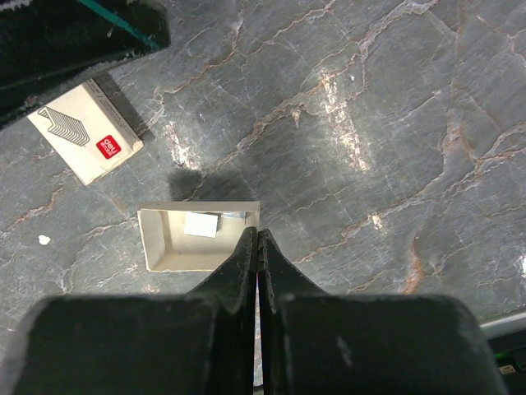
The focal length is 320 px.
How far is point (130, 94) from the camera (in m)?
0.150
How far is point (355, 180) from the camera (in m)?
0.159
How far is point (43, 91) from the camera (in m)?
0.092
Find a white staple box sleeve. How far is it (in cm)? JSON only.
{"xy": [82, 132], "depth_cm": 14.1}
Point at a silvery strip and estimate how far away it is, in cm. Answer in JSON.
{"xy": [234, 214], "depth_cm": 14.9}
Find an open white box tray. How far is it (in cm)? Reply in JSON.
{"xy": [156, 247], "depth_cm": 14.9}
